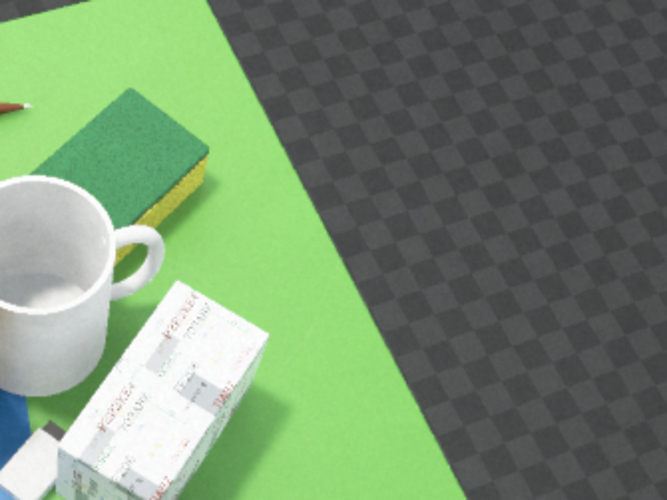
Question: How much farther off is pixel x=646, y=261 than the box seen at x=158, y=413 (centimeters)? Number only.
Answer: 135.3

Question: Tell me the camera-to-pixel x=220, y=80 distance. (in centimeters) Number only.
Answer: 92.6

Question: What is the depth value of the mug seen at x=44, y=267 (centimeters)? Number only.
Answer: 80.8

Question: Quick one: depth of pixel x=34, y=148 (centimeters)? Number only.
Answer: 86.6

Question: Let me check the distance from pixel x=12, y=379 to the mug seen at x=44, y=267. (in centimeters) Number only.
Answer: 8.6

